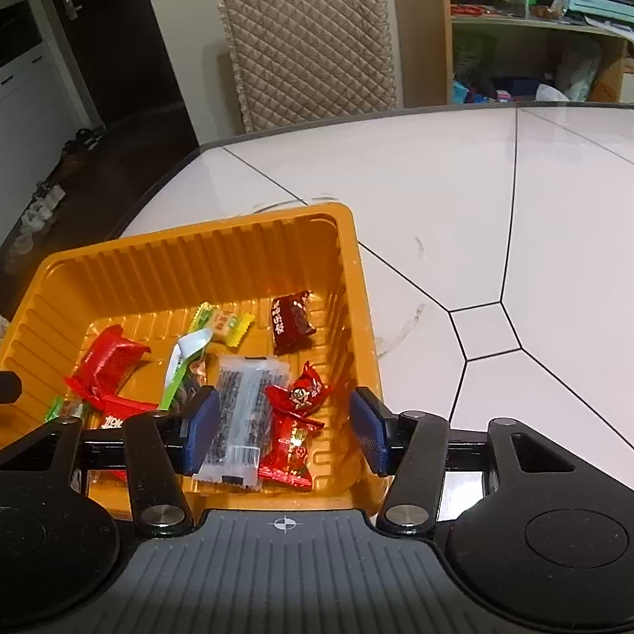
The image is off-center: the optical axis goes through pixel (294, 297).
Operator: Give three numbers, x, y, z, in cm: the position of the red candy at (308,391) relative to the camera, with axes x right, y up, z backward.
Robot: (1.4, -6.0, -25.3)
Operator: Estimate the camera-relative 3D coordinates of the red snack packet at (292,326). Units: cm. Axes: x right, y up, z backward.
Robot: (0.5, -2.2, -29.8)
